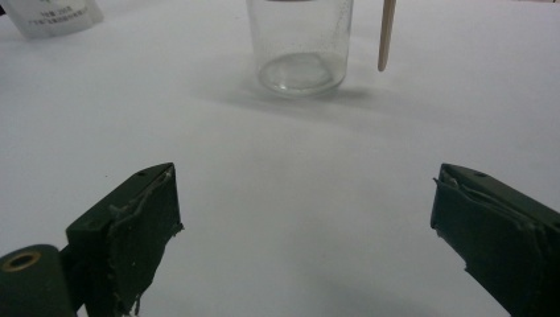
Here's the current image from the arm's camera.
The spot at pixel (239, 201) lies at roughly 16.9 cm from the camera.
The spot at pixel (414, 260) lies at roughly 13.9 cm from the camera.
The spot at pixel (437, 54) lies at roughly 26.4 cm from the camera.
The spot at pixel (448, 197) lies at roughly 8.2 cm from the camera.
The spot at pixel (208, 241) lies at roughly 15.3 cm from the camera.
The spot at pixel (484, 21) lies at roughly 30.1 cm from the camera.
